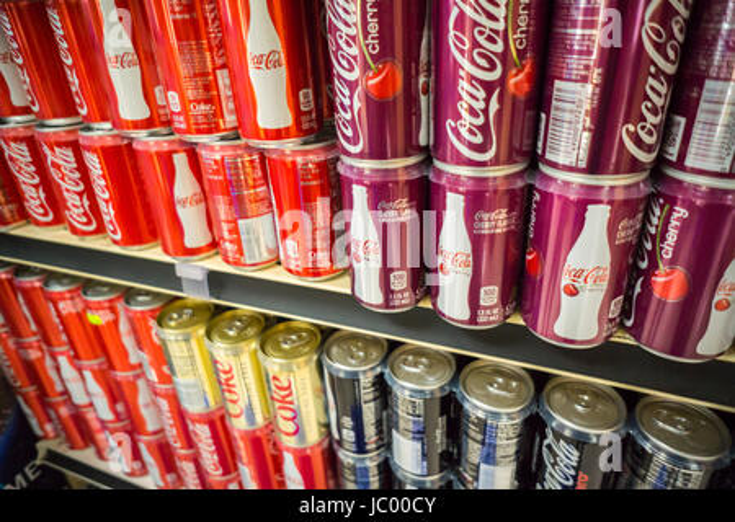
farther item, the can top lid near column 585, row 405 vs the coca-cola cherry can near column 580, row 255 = can top lid
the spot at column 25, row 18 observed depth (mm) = 391
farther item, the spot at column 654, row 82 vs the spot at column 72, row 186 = spot at column 72, row 186
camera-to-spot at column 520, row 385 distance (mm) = 375
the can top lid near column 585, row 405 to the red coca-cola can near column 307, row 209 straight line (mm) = 222
